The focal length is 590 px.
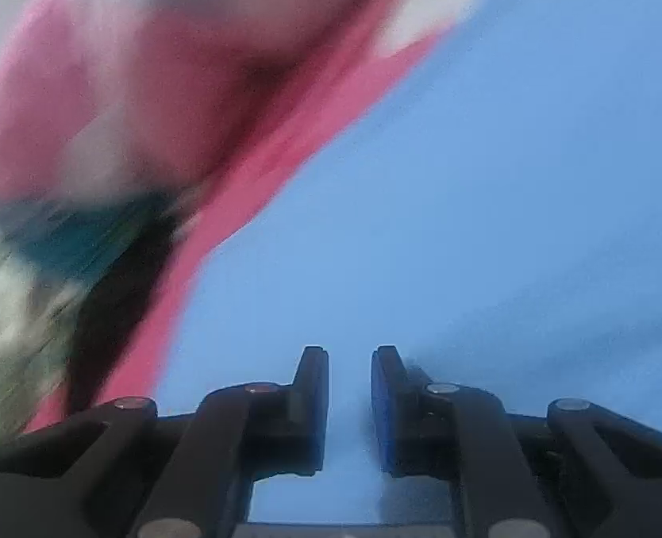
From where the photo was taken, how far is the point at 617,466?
0.068 metres

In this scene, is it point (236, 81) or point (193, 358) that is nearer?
point (193, 358)

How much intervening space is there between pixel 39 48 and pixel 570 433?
2.092 feet

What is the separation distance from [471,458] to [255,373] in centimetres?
19.6

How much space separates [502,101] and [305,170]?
0.606ft

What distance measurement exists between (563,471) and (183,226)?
64.6 centimetres

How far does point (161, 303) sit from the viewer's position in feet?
1.828

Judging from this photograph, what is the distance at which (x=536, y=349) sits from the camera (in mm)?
131

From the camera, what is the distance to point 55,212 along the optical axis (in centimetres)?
68.8

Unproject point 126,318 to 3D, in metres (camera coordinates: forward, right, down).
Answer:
(0.604, -0.216, 0.054)

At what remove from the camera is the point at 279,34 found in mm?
547

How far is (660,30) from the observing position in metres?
0.147

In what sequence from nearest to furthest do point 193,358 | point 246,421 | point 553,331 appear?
point 246,421 → point 553,331 → point 193,358

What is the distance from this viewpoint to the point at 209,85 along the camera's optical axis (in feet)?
1.933

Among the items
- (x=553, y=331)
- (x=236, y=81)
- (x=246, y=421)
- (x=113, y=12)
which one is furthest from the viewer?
(x=236, y=81)

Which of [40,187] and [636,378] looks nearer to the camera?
[636,378]

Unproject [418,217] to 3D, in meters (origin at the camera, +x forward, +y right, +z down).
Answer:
(0.218, 0.032, -0.019)

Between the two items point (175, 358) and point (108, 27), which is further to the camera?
point (108, 27)

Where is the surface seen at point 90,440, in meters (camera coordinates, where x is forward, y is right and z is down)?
(0.080, -0.035, 0.026)

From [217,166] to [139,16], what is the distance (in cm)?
22.5

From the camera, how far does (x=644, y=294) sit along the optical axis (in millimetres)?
116

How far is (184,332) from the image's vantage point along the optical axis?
0.417 metres

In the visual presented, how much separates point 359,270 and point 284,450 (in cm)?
14.4
